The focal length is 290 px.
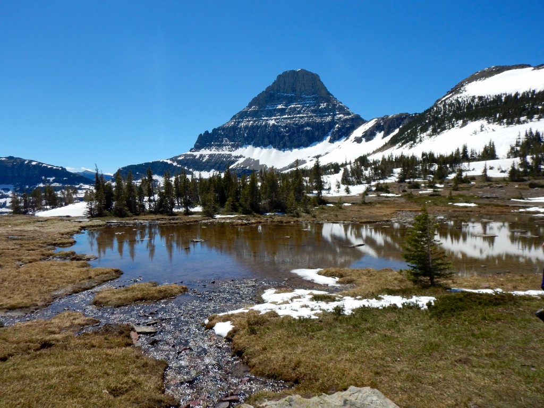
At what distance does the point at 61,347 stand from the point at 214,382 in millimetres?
8413

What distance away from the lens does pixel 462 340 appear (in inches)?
498

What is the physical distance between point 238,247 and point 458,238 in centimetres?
3642

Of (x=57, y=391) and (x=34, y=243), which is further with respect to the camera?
(x=34, y=243)

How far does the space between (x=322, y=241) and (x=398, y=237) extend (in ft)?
45.1

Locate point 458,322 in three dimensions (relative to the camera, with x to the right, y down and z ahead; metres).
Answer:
(9.37, 5.97, 14.43)

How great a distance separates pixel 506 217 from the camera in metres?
70.9

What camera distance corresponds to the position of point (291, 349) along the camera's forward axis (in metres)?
13.9

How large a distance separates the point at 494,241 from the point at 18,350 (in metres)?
55.1

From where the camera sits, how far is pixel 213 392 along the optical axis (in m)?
12.0

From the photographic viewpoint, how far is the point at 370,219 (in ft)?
250

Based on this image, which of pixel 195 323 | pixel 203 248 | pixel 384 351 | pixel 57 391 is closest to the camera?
pixel 57 391

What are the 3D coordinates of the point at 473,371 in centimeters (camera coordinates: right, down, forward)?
(716, 594, 1019)

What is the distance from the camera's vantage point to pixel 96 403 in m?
9.73

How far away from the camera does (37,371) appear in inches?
448

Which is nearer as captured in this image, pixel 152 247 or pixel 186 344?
pixel 186 344

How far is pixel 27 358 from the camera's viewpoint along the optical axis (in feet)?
42.7

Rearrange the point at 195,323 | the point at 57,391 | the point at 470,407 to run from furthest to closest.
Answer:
the point at 195,323 > the point at 57,391 > the point at 470,407

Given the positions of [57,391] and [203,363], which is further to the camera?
[203,363]

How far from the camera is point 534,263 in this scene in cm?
3138

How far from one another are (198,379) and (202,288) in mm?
14649

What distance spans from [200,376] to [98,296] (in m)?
16.1

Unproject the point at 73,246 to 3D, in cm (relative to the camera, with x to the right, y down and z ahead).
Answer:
(-3592, 763, 5178)
